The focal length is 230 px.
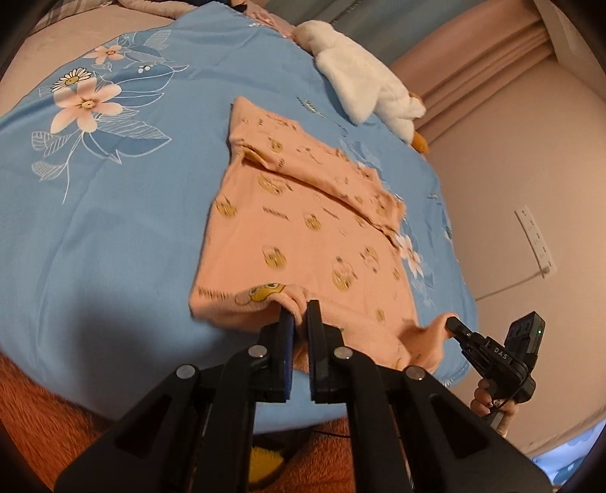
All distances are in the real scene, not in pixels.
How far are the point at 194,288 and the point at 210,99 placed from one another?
278 millimetres

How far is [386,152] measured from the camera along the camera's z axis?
2.132 ft

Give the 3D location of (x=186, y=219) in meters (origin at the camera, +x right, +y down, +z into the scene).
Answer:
(-0.099, -0.024, 0.179)

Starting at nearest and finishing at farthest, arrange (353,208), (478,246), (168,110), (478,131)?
(168,110), (353,208), (478,246), (478,131)

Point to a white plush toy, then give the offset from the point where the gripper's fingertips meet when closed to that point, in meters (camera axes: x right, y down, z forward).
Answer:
(363, 87), offset (0.178, -0.509, 0.423)

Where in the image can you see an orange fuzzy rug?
(37, 410)

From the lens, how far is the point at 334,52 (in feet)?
1.649

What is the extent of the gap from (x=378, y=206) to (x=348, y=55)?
1.646ft

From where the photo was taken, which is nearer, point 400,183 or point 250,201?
point 250,201

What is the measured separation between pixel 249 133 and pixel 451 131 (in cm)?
178.3

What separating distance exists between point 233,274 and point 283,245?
0.068 meters

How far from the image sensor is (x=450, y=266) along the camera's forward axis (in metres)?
0.654

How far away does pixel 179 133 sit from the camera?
8.34 inches

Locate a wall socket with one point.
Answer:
(534, 239)

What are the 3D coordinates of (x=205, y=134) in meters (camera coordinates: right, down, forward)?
(-0.118, -0.136, 0.238)

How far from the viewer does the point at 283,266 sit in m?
0.222

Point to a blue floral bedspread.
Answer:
(94, 228)

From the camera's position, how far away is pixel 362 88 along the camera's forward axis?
55.3cm

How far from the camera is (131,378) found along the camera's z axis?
0.101 metres

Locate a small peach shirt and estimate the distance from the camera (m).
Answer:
[303, 228], 0.268 m

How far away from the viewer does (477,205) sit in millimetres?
1110

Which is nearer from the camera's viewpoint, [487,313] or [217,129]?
[217,129]
